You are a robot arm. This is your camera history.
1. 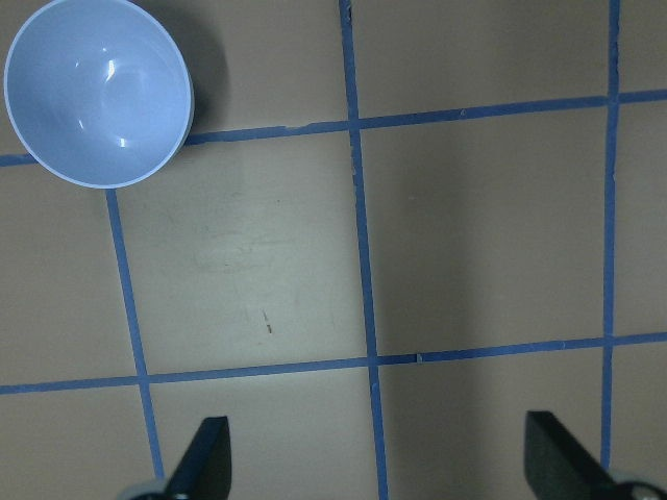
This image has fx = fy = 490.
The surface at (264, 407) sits 53.7 cm from the camera.
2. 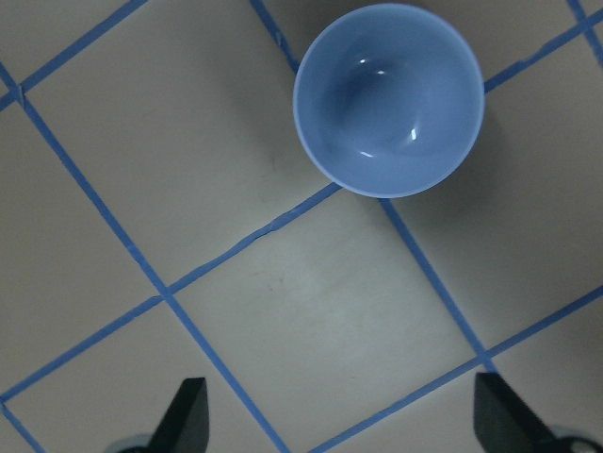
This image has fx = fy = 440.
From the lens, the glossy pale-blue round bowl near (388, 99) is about 41.3 cm away.
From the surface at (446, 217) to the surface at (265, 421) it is 30.7 cm.
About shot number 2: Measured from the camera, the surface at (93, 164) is 43.7 cm away.
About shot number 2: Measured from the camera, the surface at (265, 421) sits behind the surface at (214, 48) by 9.8 cm.
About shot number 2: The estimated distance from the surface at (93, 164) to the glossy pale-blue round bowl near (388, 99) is 29.5 cm.
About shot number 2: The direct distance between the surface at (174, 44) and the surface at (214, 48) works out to 3.7 cm.
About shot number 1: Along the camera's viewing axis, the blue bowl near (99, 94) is 45.0 cm out.
